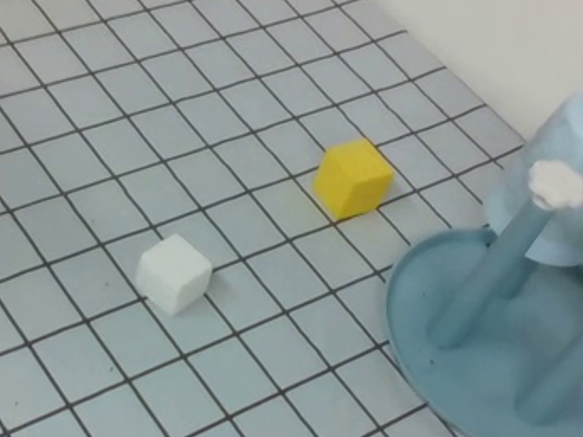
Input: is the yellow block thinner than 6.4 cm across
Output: Yes.
